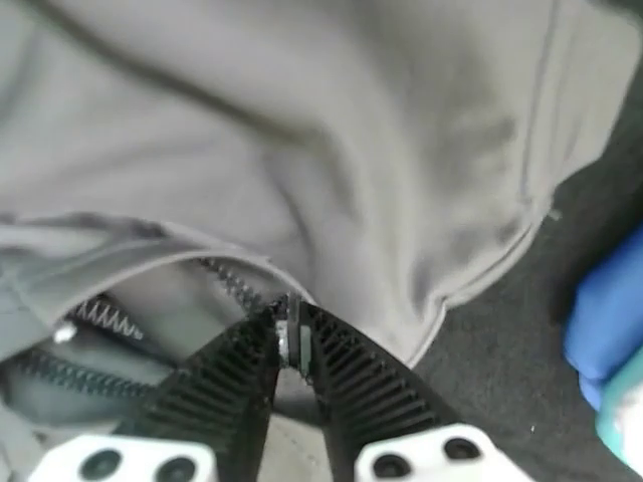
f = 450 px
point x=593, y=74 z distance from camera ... 12.6 centimetres.
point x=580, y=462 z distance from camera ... 17.3 centimetres.
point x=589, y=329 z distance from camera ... 14.4 centimetres.
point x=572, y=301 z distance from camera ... 15.2 centimetres.
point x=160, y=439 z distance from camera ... 7.9 centimetres.
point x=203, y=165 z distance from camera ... 13.0 centimetres.
